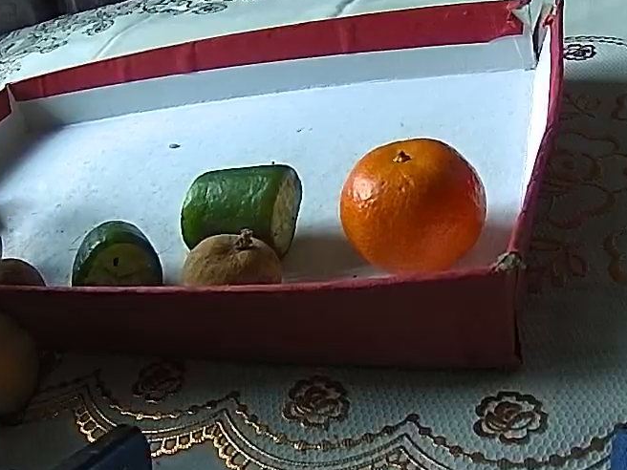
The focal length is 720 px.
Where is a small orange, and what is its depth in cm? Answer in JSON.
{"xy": [413, 199], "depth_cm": 20.4}
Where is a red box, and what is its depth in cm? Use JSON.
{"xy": [359, 78], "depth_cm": 34.2}
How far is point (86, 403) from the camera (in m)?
0.208
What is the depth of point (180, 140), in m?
0.338
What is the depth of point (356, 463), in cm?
17.3
